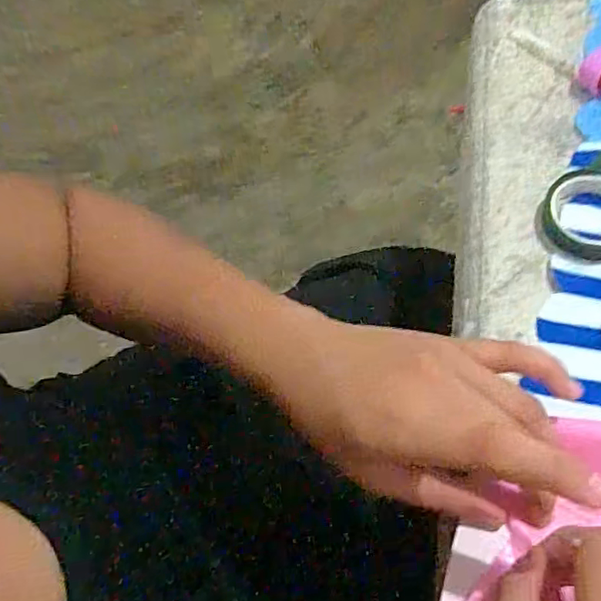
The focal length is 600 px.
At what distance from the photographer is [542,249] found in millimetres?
336

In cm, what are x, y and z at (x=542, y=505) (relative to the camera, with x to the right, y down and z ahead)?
(10.8, 9.0, 24.9)

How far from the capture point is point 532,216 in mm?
348

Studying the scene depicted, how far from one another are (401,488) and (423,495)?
10 mm

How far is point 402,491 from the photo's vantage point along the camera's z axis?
270 mm

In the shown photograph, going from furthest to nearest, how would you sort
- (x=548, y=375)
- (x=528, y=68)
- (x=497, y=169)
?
(x=528, y=68)
(x=497, y=169)
(x=548, y=375)

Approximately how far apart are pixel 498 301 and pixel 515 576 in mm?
149

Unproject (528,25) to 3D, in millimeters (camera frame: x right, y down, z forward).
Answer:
(166, -196, 432)

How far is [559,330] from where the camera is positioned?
1.019ft

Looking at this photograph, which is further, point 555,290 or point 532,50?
point 532,50

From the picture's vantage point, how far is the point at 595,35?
0.41m

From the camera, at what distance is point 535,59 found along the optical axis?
1.362 ft

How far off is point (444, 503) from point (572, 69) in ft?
1.00

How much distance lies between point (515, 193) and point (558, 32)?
147 mm

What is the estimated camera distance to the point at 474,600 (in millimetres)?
242

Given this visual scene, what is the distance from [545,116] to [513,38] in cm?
8.0

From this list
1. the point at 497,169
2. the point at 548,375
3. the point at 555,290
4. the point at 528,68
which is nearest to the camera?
the point at 548,375

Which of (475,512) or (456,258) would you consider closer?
(475,512)

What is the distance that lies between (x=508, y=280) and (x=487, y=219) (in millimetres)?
45

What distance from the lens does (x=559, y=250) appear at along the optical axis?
0.33 metres

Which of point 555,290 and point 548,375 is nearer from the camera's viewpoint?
point 548,375

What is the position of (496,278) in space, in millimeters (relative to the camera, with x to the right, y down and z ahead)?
(114, -12, 334)

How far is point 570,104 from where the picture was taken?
38.9 cm
